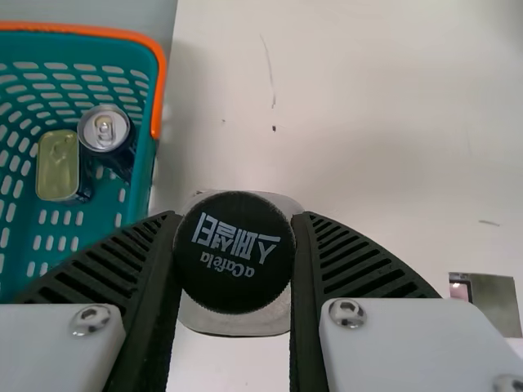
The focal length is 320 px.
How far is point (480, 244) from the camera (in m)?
0.339
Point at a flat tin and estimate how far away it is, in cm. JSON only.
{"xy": [58, 168], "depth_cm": 43.0}
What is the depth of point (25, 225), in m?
0.447
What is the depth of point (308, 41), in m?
0.400
